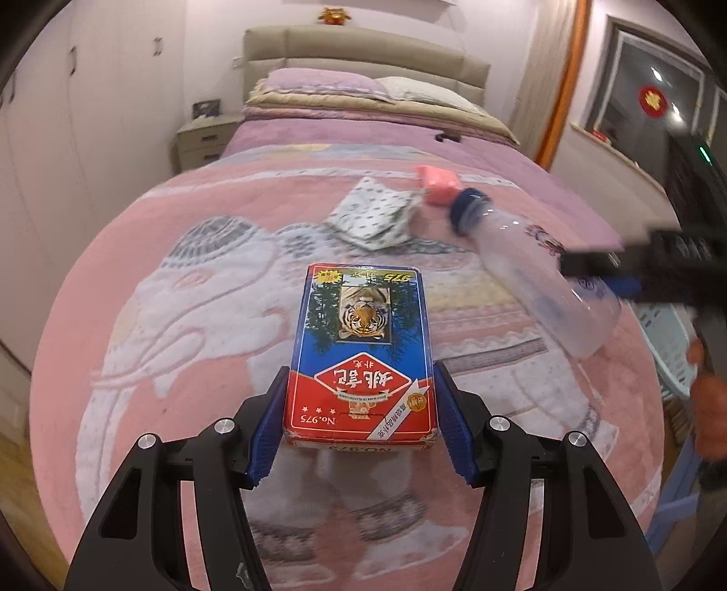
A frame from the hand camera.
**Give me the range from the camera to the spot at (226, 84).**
143.0 centimetres

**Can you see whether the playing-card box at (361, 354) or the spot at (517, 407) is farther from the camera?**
the spot at (517, 407)

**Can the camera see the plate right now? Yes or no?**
no

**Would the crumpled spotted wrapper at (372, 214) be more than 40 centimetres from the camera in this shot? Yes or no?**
no

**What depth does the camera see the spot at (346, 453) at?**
11.4 centimetres

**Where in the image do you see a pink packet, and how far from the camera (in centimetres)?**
(438, 184), 24.2 centimetres

